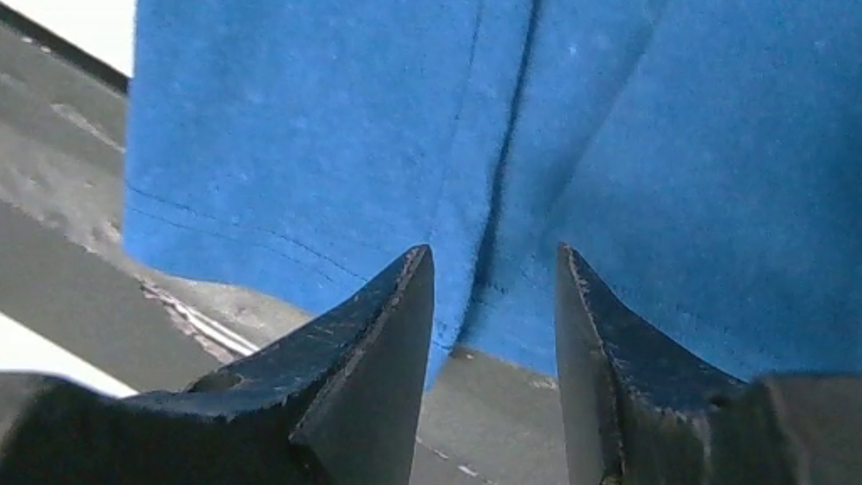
### fingertips—the blue cloth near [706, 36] distance?
My estimate: 72 millimetres.

